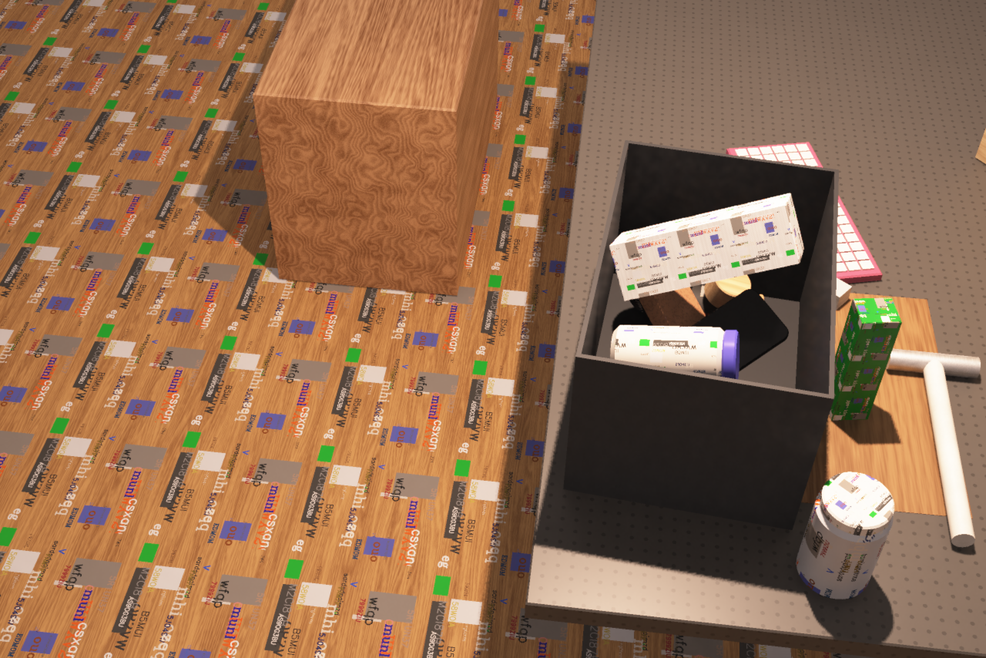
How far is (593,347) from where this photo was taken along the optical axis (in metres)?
1.470

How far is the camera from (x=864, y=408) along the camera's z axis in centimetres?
148.1

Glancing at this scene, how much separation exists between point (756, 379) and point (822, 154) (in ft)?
1.647

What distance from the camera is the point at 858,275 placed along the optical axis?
1661 mm

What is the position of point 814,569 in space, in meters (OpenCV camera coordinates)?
(0.338, 0.252, 1.297)

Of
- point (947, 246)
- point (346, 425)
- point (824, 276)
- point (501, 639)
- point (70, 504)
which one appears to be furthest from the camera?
point (346, 425)

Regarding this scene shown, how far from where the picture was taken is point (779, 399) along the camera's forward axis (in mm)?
1240

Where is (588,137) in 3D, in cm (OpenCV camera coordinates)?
(14.6, -29.4, 189.5)

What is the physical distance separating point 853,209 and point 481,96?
4.111ft

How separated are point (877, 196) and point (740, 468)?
0.662 metres

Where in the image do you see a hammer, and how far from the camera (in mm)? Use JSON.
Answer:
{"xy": [944, 429], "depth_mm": 1454}

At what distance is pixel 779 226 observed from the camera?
130.6cm

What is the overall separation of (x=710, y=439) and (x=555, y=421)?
0.240m

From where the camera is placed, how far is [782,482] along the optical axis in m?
1.326

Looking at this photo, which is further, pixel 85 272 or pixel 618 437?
pixel 85 272

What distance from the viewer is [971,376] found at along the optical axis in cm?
153.7

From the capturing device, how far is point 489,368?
2.581 m

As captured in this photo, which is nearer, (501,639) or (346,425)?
(501,639)
